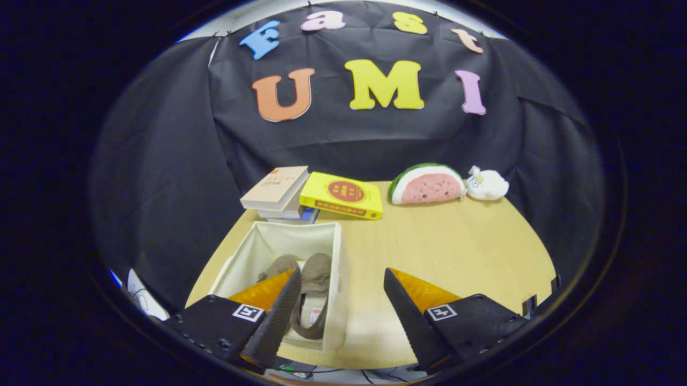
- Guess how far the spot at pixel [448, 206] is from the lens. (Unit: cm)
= 57.4
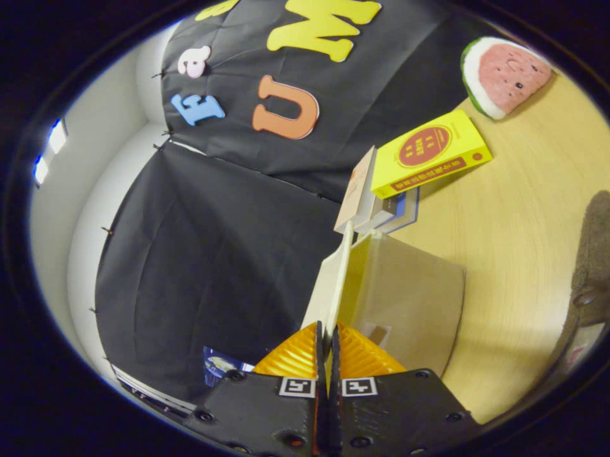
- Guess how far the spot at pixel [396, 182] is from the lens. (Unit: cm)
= 37.4
